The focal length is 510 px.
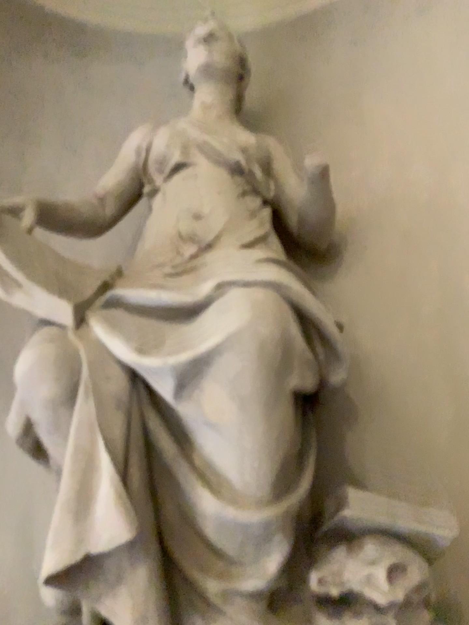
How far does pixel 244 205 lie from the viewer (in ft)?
7.53

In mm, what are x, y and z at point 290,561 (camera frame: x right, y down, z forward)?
(178, 810, 1663)

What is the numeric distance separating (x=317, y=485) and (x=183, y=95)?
2.61 meters

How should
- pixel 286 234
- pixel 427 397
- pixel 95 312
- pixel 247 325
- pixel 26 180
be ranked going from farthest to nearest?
pixel 26 180 > pixel 286 234 > pixel 427 397 > pixel 95 312 > pixel 247 325

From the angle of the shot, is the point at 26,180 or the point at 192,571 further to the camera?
the point at 26,180

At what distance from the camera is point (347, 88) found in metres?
3.05

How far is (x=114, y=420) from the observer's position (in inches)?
57.0

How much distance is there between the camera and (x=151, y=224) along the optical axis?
2.32 metres

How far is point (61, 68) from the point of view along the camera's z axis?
10.9 feet

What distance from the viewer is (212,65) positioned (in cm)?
265

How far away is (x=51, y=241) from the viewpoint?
9.13 feet

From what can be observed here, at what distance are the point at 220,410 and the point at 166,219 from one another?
1.13m

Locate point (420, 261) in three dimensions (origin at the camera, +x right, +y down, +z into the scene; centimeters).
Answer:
(88, -24, 246)

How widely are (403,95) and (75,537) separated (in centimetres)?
266

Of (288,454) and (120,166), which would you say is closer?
(288,454)

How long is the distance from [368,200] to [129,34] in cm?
212

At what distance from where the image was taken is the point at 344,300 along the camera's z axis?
262cm

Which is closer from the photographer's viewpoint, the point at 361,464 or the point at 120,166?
the point at 361,464

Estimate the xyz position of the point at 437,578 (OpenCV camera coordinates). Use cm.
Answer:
(78, 104, 200)

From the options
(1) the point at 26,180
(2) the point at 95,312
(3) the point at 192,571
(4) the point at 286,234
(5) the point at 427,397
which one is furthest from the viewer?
(1) the point at 26,180

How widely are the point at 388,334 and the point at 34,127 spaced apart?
239 centimetres

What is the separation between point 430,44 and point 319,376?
216 cm

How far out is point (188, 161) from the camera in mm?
2344
